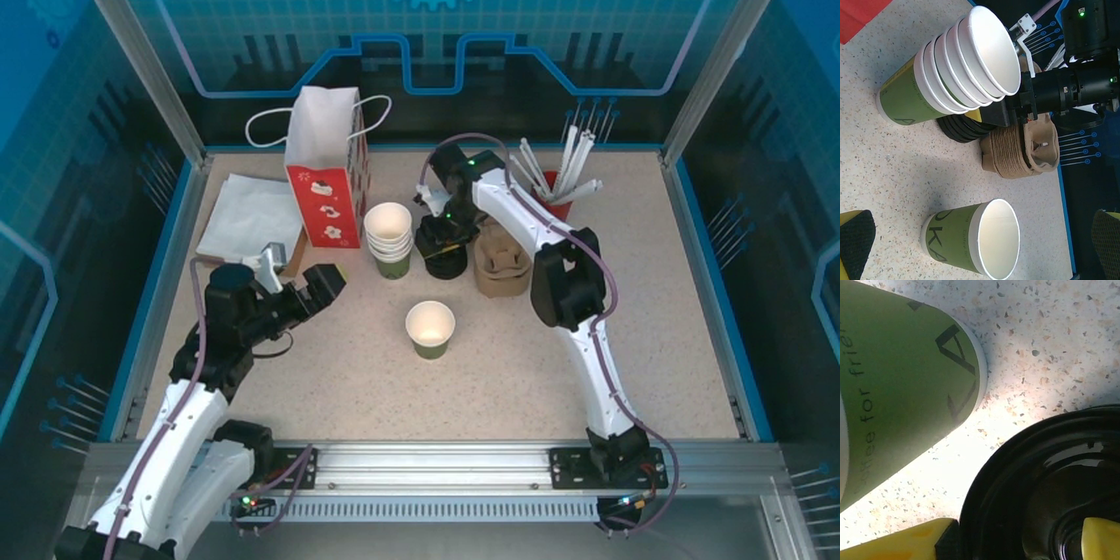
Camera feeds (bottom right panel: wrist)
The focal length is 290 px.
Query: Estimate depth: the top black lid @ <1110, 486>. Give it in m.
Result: 0.088
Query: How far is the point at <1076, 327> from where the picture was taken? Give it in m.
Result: 0.126
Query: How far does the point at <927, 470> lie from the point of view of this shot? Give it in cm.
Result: 18.7
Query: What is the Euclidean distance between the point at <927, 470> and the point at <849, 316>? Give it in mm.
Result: 126
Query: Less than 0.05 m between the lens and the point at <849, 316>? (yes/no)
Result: No
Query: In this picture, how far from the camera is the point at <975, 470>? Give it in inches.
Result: 6.7
